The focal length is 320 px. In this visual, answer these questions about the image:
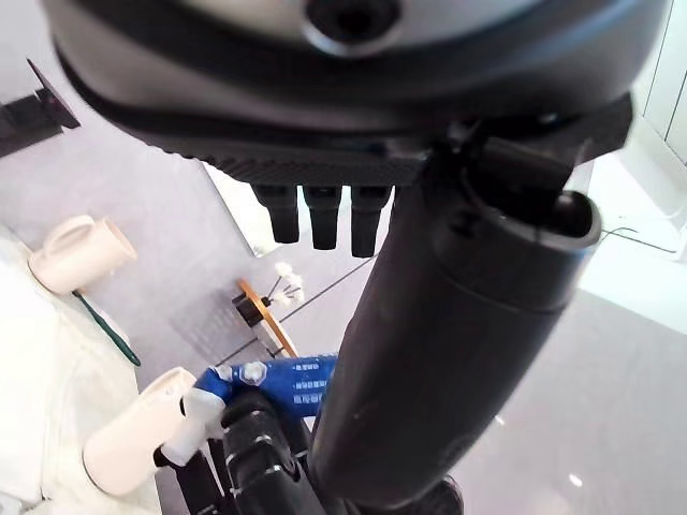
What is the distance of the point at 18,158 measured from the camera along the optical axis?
476 millimetres

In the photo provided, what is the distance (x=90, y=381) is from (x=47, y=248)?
23.8 centimetres

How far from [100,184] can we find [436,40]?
0.668 meters

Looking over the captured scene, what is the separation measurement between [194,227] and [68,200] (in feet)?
0.656

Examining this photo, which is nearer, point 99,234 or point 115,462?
point 115,462

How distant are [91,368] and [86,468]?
0.621 ft

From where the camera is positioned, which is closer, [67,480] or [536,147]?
[536,147]

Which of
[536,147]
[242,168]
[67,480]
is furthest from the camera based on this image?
[67,480]

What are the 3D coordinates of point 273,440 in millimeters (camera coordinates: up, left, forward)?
(-85, 36, 163)

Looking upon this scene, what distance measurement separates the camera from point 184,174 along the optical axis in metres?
0.614

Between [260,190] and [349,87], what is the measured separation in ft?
0.181

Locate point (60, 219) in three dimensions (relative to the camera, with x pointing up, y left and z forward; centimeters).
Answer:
(8.4, 46.6, 53.0)

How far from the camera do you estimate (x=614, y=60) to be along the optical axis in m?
0.043

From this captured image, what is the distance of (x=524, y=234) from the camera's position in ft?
0.167

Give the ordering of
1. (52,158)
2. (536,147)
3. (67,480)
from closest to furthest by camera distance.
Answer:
1. (536,147)
2. (67,480)
3. (52,158)

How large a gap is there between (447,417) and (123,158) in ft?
2.183

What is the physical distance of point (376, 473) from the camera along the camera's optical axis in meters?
0.078

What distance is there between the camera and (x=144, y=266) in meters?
0.634

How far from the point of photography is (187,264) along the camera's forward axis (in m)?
0.681

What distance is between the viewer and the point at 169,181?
60.4 cm

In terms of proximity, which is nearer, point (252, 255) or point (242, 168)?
point (242, 168)

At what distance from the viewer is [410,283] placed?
0.061 meters

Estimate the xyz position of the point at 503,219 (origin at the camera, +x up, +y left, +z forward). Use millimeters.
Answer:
(8, -25, 51)
